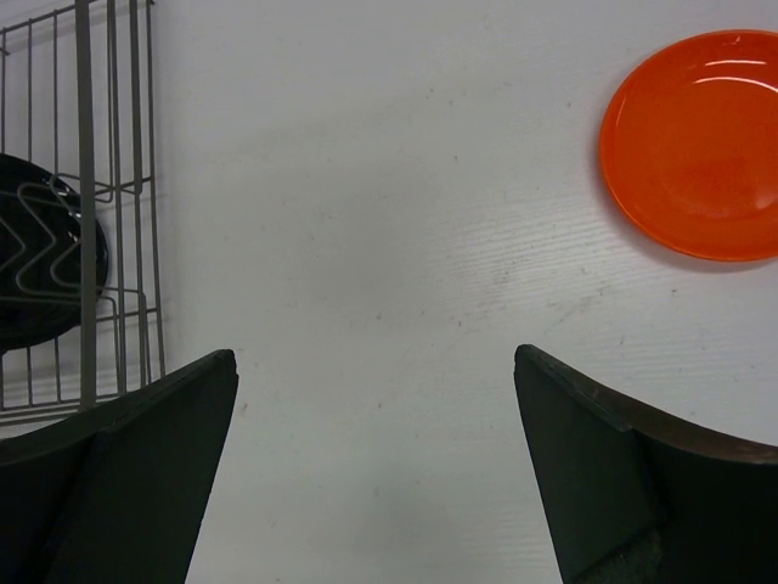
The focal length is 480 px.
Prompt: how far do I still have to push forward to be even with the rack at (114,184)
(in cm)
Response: 26.7 cm

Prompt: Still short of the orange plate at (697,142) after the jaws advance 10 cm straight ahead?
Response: yes

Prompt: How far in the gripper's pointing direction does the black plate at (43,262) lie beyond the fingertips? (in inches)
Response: 6.3 in

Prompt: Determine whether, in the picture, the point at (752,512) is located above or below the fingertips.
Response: below

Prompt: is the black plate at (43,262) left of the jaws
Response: yes

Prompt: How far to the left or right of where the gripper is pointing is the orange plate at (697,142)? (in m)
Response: 0.205 m to the right

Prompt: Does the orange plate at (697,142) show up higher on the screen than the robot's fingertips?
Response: yes

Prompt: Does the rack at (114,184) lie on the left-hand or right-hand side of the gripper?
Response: left

